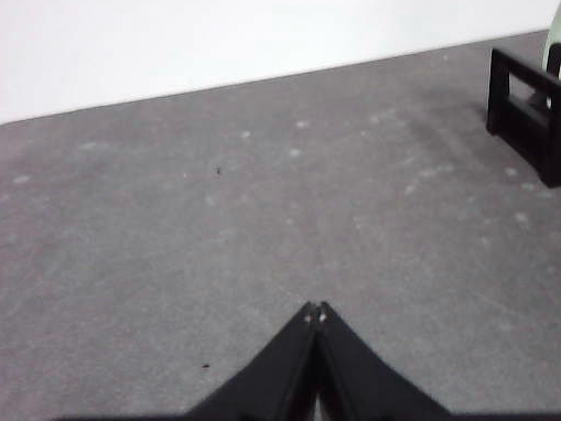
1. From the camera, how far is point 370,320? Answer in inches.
11.3 in
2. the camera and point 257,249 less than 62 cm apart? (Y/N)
Y
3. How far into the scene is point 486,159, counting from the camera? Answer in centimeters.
42.6 cm
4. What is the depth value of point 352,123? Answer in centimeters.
53.7 cm
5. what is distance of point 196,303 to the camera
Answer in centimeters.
32.7 cm
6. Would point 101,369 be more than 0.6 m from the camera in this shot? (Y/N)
N
